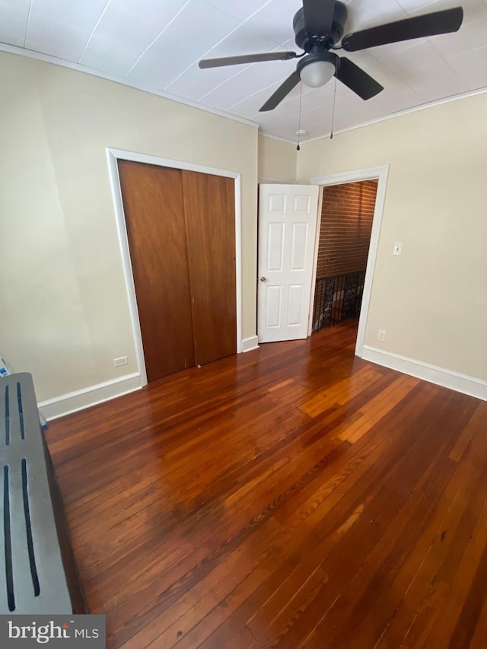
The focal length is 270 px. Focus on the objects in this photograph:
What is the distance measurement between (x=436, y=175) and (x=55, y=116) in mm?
3126

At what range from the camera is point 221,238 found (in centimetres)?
293

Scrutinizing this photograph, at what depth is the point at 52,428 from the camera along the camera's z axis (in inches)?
83.4

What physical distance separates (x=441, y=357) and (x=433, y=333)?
252mm

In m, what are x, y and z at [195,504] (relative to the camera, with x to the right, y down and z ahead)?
(-0.28, 1.04, 1.53)

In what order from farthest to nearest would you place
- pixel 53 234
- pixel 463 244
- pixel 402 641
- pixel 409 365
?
1. pixel 409 365
2. pixel 463 244
3. pixel 53 234
4. pixel 402 641

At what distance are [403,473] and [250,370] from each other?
1.67 m

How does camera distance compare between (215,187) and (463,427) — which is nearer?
(463,427)

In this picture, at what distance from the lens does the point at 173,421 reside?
2.21 metres

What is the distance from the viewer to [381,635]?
1.04m

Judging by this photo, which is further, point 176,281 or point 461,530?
point 176,281

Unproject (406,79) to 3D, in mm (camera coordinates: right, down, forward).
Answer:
(1243, -1866, 2029)

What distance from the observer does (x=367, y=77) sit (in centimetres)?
155

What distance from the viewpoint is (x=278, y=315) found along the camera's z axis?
366 centimetres

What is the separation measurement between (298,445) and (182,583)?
3.40 feet

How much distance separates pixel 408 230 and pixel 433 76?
1.17m

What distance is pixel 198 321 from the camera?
2971mm

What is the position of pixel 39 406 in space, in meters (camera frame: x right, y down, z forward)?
(-1.64, 0.66, 2.15)

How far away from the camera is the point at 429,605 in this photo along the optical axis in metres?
1.12

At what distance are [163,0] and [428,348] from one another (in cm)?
328

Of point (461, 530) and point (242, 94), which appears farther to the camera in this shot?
point (242, 94)

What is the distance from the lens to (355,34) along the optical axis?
128cm

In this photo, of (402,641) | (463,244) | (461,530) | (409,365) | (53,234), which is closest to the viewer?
(402,641)
